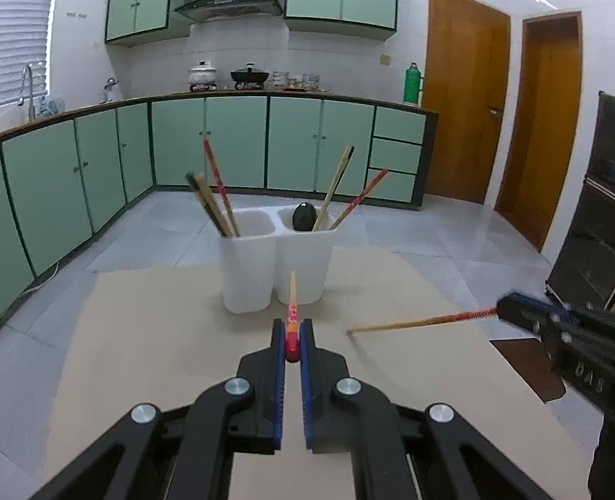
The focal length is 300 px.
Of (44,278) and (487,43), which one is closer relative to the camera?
(44,278)

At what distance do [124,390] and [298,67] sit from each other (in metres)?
2.590

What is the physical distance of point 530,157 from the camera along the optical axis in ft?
7.050

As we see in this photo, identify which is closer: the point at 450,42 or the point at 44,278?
the point at 44,278

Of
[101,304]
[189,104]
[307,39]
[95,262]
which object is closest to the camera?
[101,304]

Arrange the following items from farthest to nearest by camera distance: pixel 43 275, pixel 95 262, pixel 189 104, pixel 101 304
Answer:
pixel 189 104
pixel 95 262
pixel 43 275
pixel 101 304

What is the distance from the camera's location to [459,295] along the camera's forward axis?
1.324 meters

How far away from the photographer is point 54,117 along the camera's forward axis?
95.5 cm

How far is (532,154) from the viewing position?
2118mm

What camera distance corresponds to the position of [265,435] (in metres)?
0.064

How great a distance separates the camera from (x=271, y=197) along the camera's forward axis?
2212mm

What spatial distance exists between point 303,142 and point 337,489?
206.2 centimetres

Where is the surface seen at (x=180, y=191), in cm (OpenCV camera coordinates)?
(-101.7, -47.6, 222.7)

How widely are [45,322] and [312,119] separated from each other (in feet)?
6.437

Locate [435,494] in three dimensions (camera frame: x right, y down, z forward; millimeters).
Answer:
(31, 57, 48)

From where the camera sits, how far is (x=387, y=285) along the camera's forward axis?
1.581ft

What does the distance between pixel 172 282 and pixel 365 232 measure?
59.10 inches

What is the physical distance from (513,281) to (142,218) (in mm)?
2356

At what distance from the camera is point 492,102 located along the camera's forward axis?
2.208 metres

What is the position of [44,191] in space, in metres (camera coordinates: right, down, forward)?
(-1.248, -0.290, 1.000)

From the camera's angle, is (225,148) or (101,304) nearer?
(101,304)

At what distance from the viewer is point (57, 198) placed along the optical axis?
43.50 inches

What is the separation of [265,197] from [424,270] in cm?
127.1
